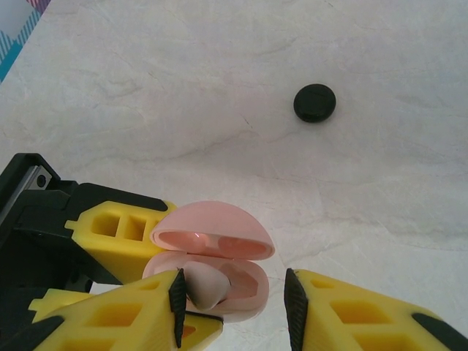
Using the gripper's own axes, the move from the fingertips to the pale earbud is 0.4 inches to the left, 0.3 inches down and 0.2 inches forward.
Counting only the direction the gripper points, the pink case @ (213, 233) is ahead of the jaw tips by 0.6 inches.
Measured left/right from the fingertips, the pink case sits 0.3 inches to the left.
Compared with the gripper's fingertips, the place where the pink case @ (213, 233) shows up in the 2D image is higher.
